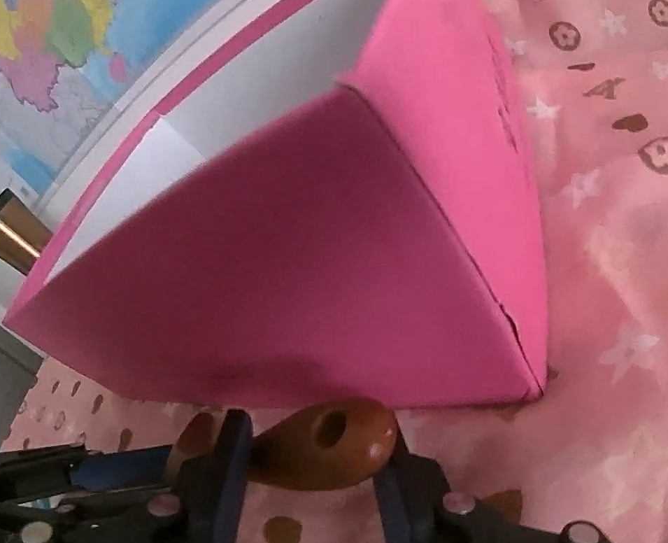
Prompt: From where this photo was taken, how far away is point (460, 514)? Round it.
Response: About 7 cm from the camera.

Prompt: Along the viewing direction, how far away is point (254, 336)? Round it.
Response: Roughly 12 cm from the viewpoint.

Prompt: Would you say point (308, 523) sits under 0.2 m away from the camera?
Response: Yes

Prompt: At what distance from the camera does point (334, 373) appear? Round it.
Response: Close to 13 cm.

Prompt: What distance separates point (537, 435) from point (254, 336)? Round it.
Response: I'd say 9 cm.

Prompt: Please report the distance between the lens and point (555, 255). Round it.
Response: Depth: 14 cm.

